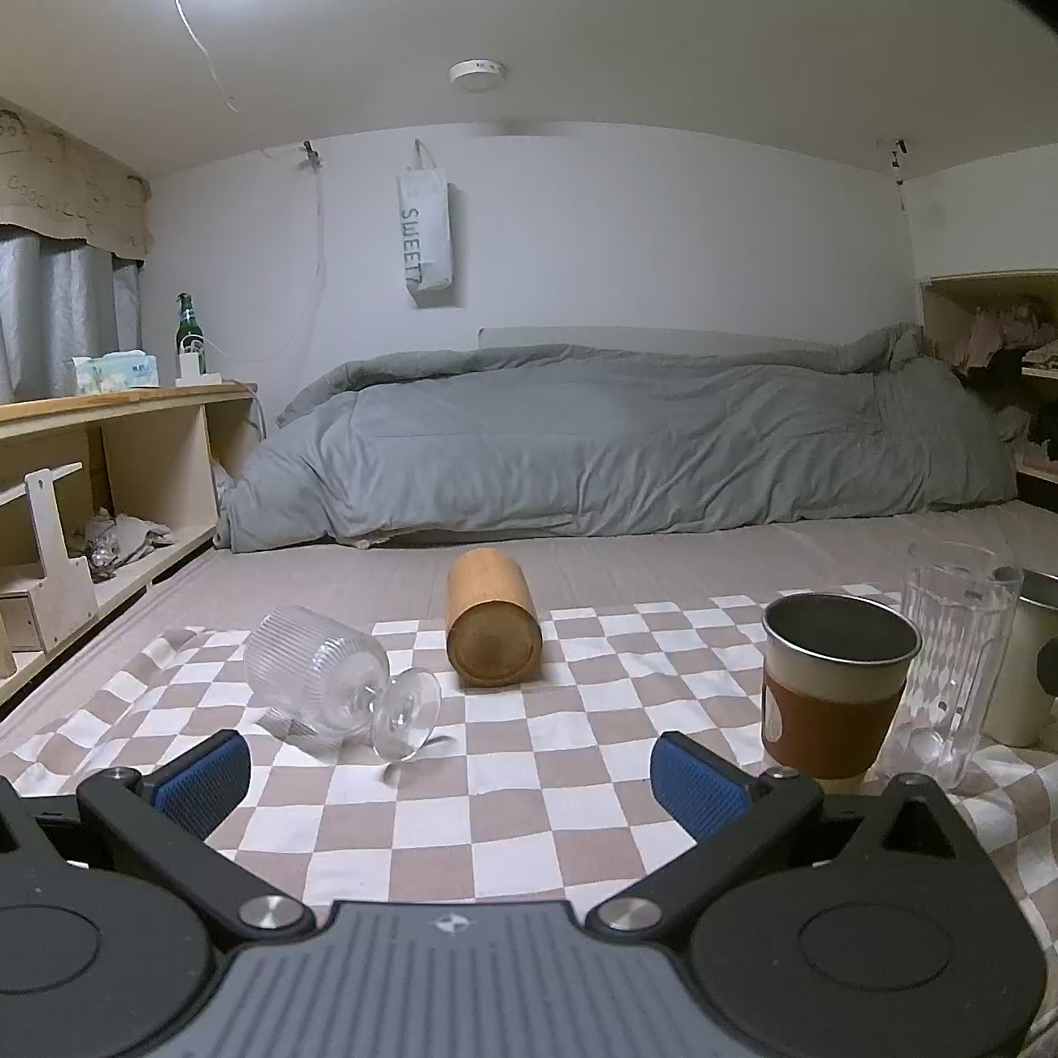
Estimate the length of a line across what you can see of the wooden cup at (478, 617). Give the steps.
Actual span ≈ 6.3 cm
Opposite edges: (446, 619), (536, 616)
Span in pixels = √((536 - 446)² + (619 - 616)²) = 90 px
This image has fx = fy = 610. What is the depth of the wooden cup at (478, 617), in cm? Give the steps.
Distance from the camera = focal length × actual span / span in pixels = 610 × 6.3 / 90 = 42.7 cm
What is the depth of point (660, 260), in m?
1.309
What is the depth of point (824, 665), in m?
0.227
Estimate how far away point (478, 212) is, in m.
1.277
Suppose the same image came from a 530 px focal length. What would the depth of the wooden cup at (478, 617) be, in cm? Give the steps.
Distance from the camera = focal length × actual span / span in pixels = 530 × 6.3 / 90 = 37.1 cm
